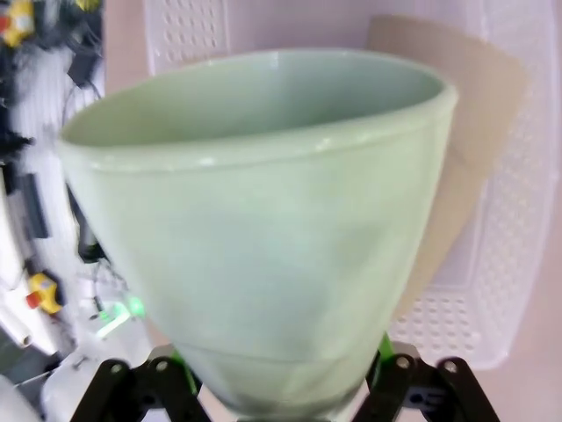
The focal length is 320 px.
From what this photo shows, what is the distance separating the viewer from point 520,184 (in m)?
0.17

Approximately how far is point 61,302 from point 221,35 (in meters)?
0.78

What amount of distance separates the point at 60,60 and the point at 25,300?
59.9 centimetres

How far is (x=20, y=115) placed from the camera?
0.50 m

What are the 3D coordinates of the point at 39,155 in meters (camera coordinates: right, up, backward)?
(-0.500, 0.138, -0.512)

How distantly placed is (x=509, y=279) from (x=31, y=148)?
0.80m

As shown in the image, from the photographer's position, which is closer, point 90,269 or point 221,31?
point 221,31

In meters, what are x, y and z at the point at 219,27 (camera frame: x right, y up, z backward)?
(-0.047, 0.145, -0.204)

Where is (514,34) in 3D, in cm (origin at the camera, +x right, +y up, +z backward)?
(16.0, 12.9, -14.9)

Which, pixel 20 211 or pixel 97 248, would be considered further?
pixel 20 211

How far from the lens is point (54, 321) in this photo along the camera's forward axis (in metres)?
0.70

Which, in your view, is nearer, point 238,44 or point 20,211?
point 238,44

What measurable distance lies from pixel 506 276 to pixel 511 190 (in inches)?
2.44

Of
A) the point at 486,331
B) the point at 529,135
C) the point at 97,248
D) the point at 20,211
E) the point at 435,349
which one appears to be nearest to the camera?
the point at 529,135

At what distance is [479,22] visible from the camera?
0.15 meters

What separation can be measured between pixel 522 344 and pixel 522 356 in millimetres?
17

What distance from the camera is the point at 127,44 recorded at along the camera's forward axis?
9.14 inches

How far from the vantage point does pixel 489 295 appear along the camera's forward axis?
0.658 ft

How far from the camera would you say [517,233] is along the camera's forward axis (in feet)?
0.58

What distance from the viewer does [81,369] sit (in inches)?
16.86

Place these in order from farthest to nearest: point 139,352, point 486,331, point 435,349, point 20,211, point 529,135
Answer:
point 20,211 > point 139,352 > point 435,349 > point 486,331 > point 529,135

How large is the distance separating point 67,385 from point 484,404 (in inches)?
22.42

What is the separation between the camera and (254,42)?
0.673ft
